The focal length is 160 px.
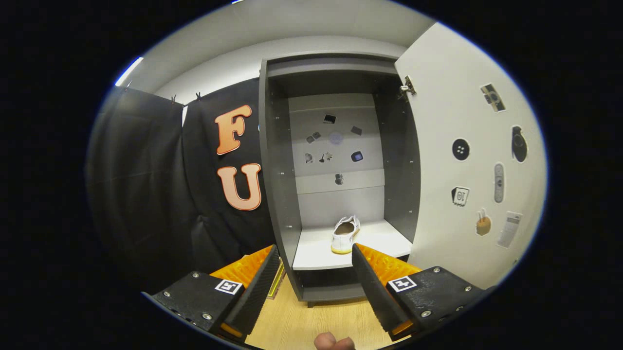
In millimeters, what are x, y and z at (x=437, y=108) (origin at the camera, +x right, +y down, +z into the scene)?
(243, -169, 214)

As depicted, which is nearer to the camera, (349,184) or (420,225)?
(420,225)

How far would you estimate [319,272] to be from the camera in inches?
20.02

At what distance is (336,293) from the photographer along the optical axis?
1.253 feet

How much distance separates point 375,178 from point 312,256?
39.4 centimetres

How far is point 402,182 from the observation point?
435mm

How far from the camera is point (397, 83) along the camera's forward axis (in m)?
0.319

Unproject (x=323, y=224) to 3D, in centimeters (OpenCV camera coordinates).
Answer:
(3.1, 19.6, 61.2)

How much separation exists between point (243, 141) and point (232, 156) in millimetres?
111

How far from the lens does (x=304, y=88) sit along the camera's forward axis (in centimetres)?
44.7

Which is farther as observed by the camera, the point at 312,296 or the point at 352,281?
the point at 352,281

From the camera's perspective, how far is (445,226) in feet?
0.710

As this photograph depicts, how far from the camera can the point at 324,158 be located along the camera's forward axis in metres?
0.583

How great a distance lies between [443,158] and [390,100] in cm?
30.2

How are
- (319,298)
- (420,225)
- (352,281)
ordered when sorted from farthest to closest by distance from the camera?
(352,281), (319,298), (420,225)

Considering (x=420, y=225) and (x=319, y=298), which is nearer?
(x=420, y=225)

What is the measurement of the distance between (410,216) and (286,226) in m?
0.336

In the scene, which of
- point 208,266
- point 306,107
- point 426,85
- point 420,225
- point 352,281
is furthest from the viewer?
point 208,266

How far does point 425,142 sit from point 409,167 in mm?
121

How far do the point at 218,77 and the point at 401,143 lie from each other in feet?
4.582

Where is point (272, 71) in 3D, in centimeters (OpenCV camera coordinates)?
(-10.4, -30.4, 28.3)

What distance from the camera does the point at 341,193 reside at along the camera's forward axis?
594 mm

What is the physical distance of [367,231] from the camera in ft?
1.681
